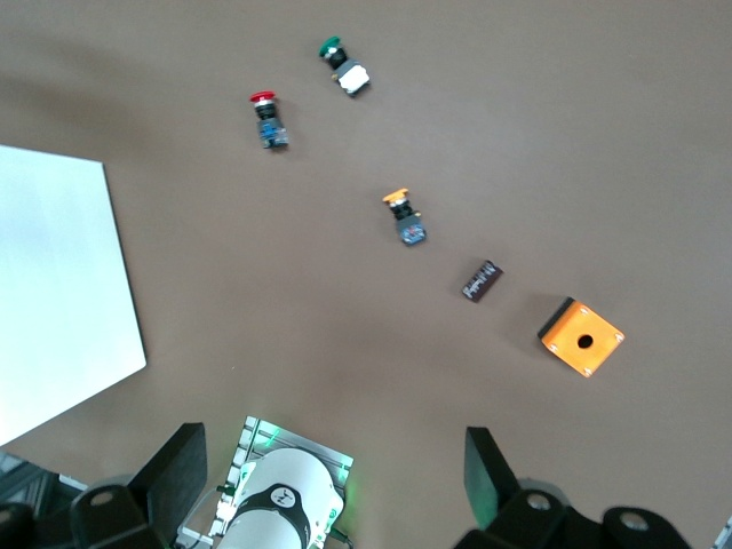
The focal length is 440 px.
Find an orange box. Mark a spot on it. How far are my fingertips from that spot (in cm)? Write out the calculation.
Where the fingertips would meet: at (339, 437), depth ≈ 16.4 cm
Orange box: at (575, 334), depth ≈ 60.7 cm
Forward = object depth - fingertip depth = 60.7 - 16.4 = 44.3 cm
Right of the fingertips ≈ 29.6 cm
Down from the fingertips ≈ 2.1 cm
Straight-line distance = √(forward² + right² + down²) = √(44.3² + 29.6² + 2.1²) = 53.3 cm
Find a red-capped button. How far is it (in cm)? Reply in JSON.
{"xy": [260, 96], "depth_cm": 64.0}
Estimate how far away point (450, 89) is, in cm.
63.7
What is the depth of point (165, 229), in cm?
73.0
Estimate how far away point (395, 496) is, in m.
0.75
